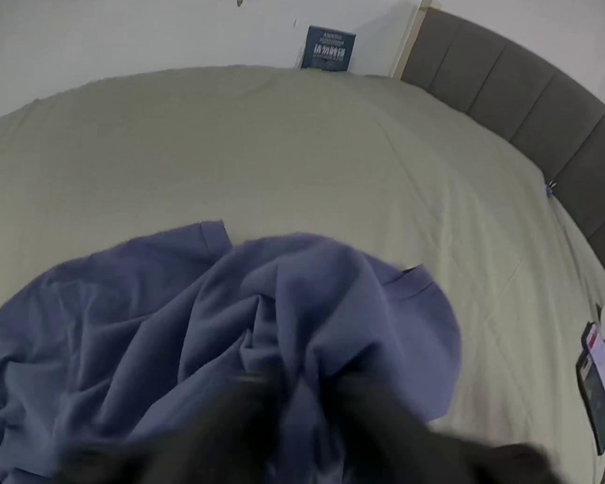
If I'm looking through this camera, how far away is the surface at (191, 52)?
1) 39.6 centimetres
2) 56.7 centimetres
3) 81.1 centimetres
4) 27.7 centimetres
2) 56.7 centimetres
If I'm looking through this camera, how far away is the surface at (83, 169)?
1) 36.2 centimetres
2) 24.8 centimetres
2) 24.8 centimetres
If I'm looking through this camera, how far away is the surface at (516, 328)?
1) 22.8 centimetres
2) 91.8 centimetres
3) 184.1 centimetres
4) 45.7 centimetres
1) 22.8 centimetres
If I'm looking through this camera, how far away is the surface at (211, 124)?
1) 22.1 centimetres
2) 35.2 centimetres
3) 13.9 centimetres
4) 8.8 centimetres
2) 35.2 centimetres
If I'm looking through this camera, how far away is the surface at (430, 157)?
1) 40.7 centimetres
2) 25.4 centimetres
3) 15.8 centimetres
1) 40.7 centimetres
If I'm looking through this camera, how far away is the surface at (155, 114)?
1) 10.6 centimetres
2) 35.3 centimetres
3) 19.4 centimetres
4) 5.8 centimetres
2) 35.3 centimetres
